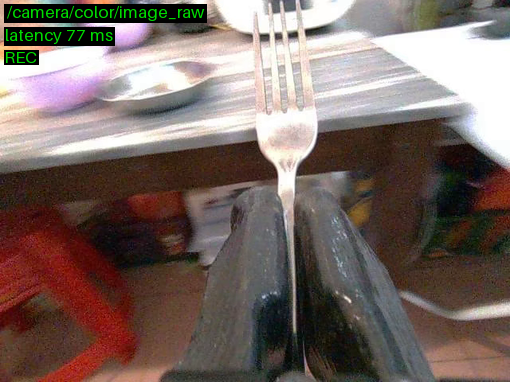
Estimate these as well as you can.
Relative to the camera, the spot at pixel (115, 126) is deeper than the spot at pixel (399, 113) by 53 mm.
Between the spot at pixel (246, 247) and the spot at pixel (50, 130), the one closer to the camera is the spot at pixel (246, 247).
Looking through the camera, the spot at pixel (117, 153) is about 348 mm away.
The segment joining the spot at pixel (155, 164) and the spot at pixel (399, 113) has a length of 268 mm.
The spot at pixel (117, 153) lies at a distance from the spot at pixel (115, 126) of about 57 mm.
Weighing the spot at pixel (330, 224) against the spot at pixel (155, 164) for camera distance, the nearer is the spot at pixel (330, 224).
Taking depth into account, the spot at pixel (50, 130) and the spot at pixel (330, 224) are 430 mm apart.
